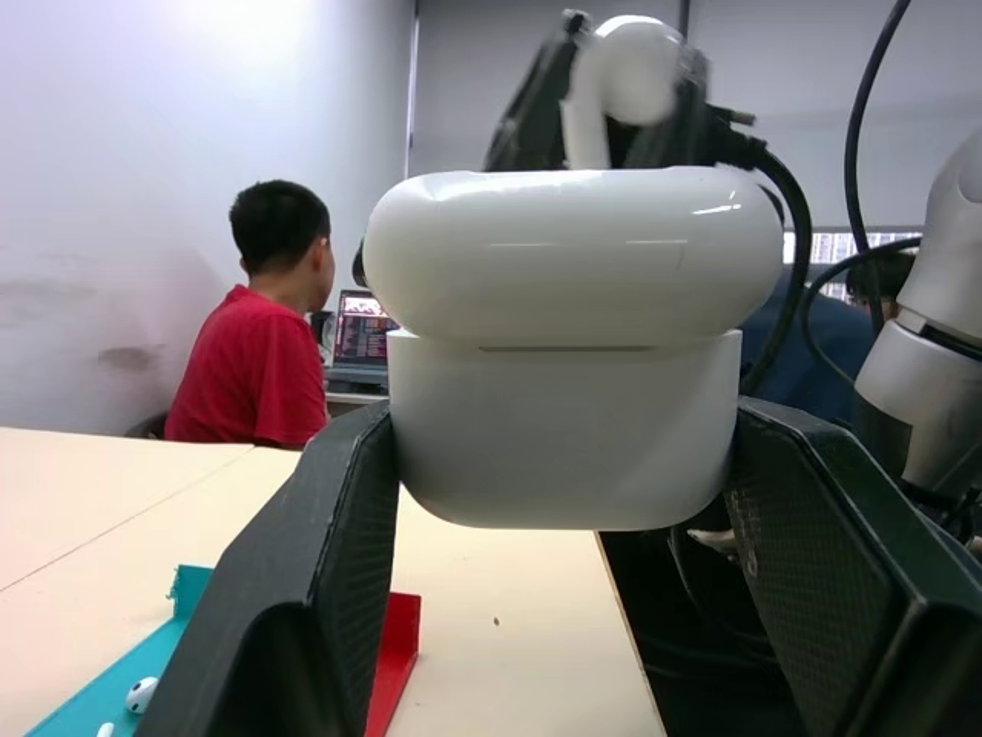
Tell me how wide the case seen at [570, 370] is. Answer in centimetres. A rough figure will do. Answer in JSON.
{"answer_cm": 5}
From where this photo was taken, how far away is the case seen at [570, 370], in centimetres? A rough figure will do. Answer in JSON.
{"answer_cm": 8}
